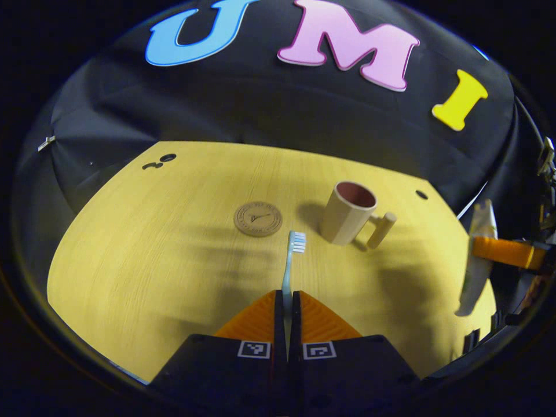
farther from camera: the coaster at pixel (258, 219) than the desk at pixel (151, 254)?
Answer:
yes
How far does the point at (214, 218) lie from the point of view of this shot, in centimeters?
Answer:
approx. 34.1 cm
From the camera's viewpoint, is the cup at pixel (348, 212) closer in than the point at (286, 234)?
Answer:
yes
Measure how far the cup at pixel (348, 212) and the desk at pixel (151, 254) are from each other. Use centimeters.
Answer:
approx. 33.4 cm
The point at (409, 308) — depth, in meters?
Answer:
approx. 0.221 m
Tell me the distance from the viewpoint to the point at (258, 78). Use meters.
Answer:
approx. 0.367 m
